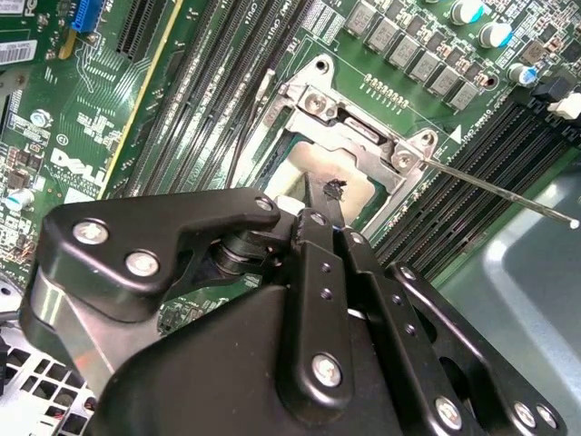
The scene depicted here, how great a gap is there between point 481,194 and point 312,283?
0.122 m

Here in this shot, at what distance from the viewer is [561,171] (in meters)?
0.164

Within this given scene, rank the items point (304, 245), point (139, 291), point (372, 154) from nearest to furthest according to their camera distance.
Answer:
1. point (139, 291)
2. point (304, 245)
3. point (372, 154)

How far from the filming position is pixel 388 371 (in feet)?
0.252

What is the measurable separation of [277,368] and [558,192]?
6.54 inches

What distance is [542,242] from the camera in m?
0.162

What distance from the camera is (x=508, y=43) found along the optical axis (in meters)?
0.139

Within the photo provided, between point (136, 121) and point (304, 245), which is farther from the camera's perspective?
point (136, 121)

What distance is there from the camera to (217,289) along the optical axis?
0.663ft

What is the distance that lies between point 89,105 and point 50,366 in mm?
188

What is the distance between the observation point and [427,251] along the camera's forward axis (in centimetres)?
18.4

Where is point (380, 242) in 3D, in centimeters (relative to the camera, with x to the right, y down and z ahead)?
(4.7, 1.3, 18.2)

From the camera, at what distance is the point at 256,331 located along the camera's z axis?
0.236ft

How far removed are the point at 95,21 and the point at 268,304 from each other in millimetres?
131

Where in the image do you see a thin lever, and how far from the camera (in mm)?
(499, 191), 115 mm

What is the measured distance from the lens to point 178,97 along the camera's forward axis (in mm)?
148

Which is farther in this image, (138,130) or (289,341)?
(138,130)

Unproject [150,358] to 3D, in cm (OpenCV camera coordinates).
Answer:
(-2.2, 2.3, 5.7)
